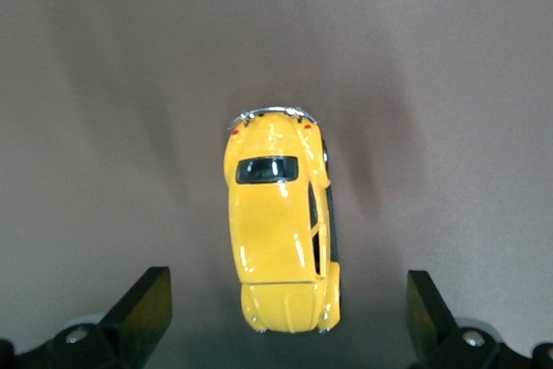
At what distance from the camera does the car at (283,229) appear in inches? -> about 6.5 inches
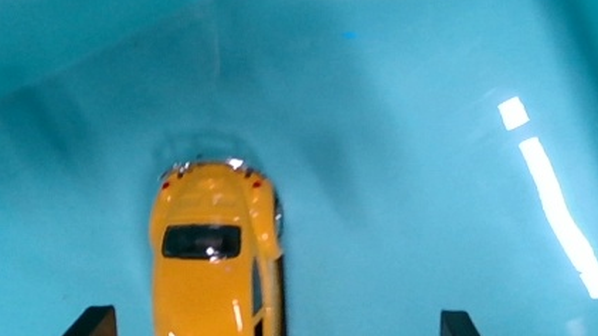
At what distance from the camera does the yellow beetle car appear in inches? -> about 7.2 inches
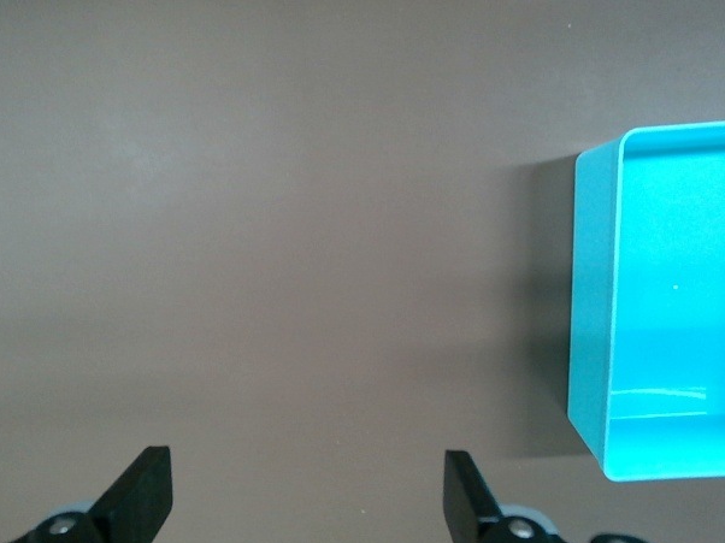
At what distance from the camera does the turquoise bin at (591,302) appear in inches? -> about 17.9 inches
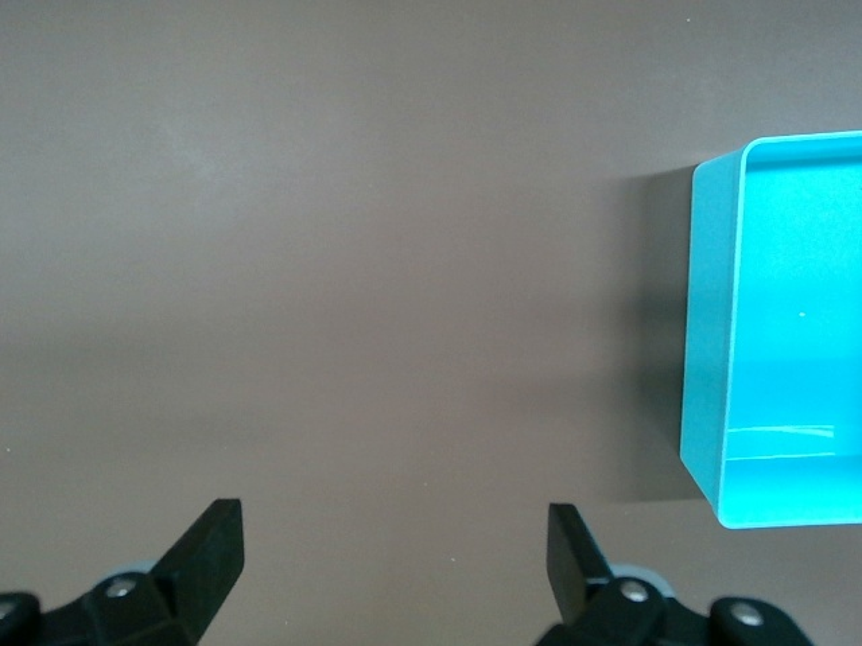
At what distance from the camera does the blue bin at (710,338) appear in inches? -> about 17.9 inches
